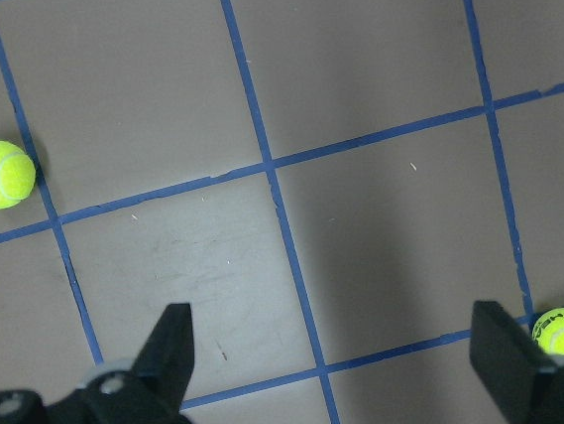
the spot at (336, 249) observed depth - 50.5 cm
spatial distance the spot at (22, 384) to the spot at (303, 190) - 38.6 cm
the spot at (303, 190) distance from lens - 49.6 cm
the spot at (22, 384) depth - 53.6 cm
the spot at (245, 149) depth (from camera) - 49.2 cm
estimated depth of the spot at (492, 132) - 48.2 cm
